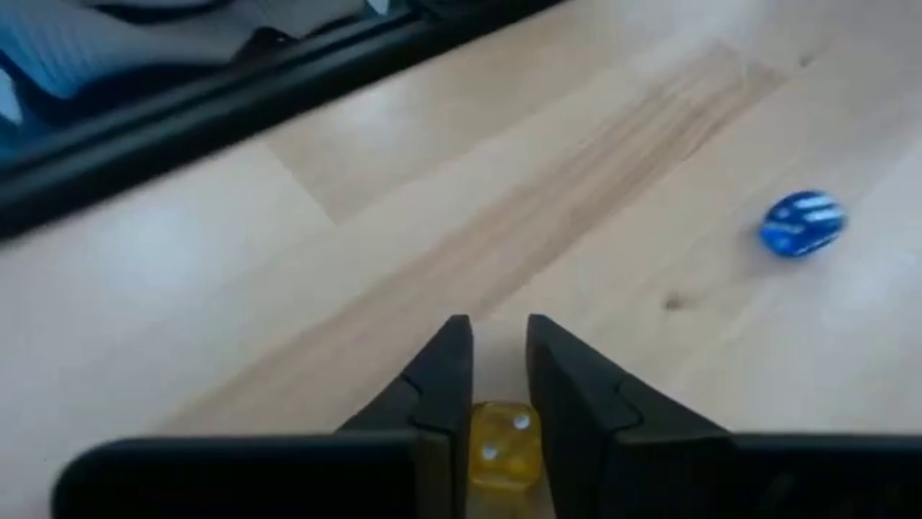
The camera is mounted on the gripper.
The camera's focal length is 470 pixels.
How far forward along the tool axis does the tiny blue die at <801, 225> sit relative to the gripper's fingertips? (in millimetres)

Roughly 25 millimetres.

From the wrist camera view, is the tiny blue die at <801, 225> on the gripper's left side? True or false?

False.

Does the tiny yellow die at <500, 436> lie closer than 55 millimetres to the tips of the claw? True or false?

True.

